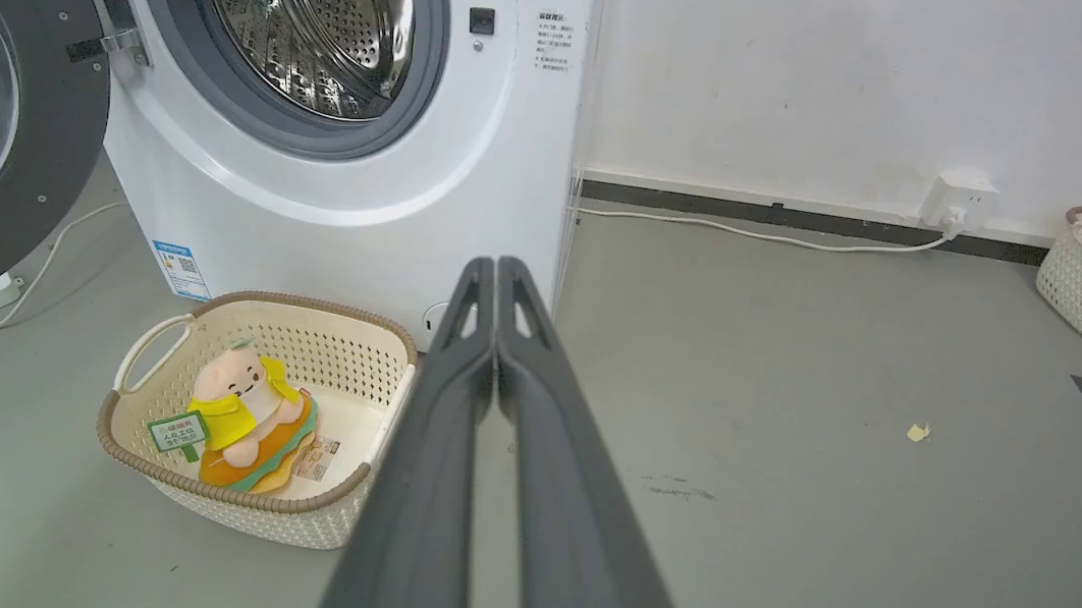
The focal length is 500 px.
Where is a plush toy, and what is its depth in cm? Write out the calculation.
Pixel: (262, 413)
Edges: (192, 390), (296, 451)
Span in pixels = √((296 − 192)² + (451 − 390)²) = 121 px
Real span ≈ 13.4 cm
Depth = focal length × real span ÷ span in pixels = 500 × 13.4 ÷ 121 = 55.4 cm
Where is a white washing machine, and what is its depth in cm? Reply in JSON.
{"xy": [320, 35], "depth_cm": 55.5}
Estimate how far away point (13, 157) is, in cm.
47.9
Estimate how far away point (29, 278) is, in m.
0.894
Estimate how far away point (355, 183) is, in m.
0.589
